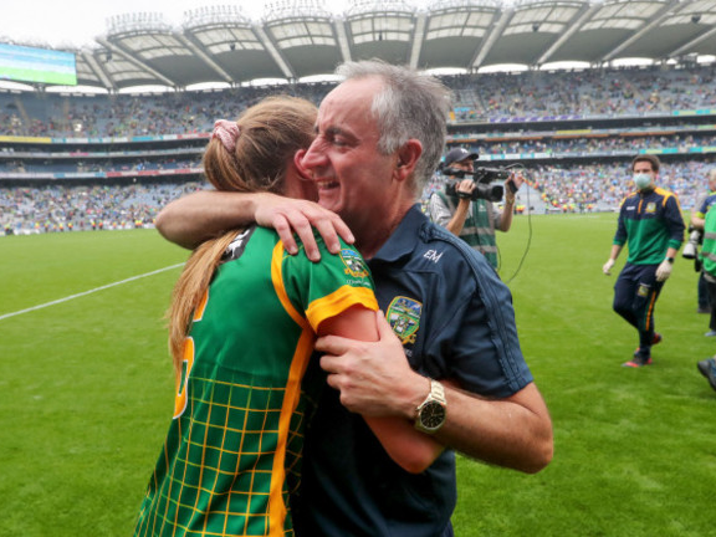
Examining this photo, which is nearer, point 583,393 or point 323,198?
point 323,198

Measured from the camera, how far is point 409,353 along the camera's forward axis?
1.38 meters

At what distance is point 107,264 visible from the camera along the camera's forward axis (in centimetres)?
1761

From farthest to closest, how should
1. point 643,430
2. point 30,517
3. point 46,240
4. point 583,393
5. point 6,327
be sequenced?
point 46,240
point 6,327
point 583,393
point 643,430
point 30,517

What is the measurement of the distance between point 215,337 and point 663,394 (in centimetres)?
554

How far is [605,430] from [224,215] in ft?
14.0

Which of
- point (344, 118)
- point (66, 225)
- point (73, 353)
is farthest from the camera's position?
point (66, 225)

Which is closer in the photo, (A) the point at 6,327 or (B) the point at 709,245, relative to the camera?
(B) the point at 709,245

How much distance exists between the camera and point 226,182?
162 cm

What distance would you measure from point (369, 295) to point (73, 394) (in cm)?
565

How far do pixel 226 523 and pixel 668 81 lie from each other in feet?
228

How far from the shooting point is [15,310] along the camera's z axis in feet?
33.9

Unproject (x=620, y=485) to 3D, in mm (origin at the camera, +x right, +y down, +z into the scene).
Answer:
(1816, 1499, 3721)

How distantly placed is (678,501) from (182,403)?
3512mm

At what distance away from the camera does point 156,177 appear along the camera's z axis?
61316mm

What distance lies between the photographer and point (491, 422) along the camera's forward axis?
4.17 feet

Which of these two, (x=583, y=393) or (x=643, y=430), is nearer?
(x=643, y=430)

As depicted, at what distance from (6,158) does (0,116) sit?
5061mm

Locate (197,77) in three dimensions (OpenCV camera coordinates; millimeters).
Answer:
(-17170, -20334, 56496)

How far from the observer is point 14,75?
49.0 metres

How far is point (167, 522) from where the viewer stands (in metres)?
1.31

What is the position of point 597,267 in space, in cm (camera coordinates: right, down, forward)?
(633, -2, 1425)

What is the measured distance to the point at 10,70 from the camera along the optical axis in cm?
4852
